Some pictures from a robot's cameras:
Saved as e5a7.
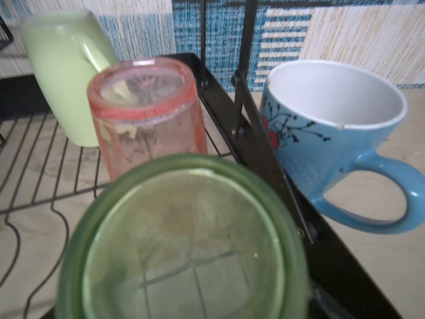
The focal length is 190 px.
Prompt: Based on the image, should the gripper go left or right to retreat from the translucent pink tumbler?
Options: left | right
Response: right

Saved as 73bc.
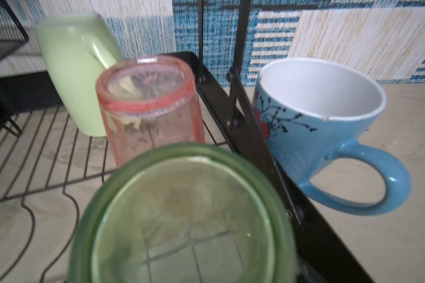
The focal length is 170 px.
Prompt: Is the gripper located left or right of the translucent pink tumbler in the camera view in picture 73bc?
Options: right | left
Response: right

